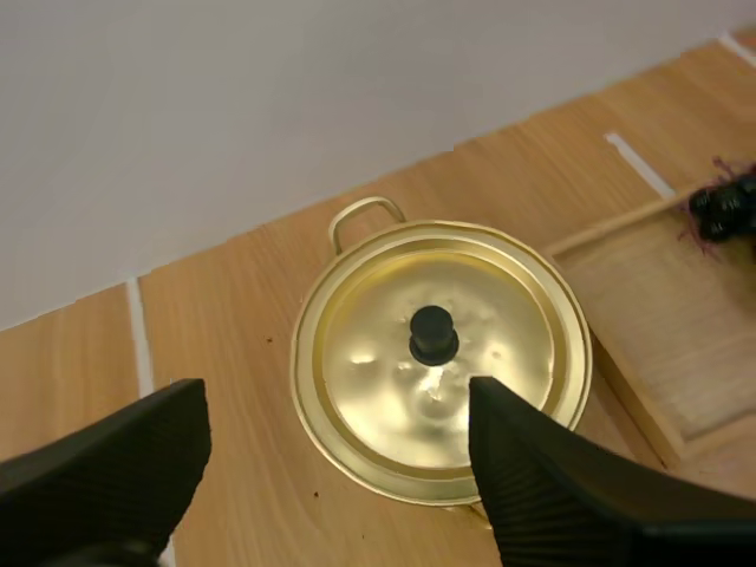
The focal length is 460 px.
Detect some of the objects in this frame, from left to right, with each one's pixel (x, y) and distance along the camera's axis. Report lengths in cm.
- gold metal pot: [388, 343], 26.6 cm
- wooden tray: [672, 324], 31.1 cm
- dark purple grape bunch: [722, 212], 31.0 cm

